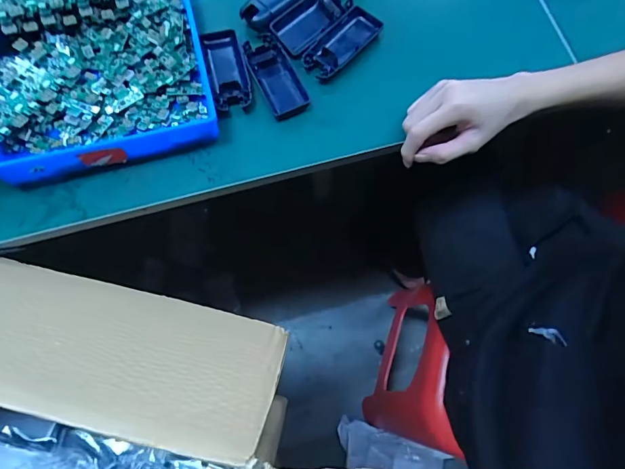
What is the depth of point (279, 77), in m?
0.44
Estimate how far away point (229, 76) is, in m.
0.44
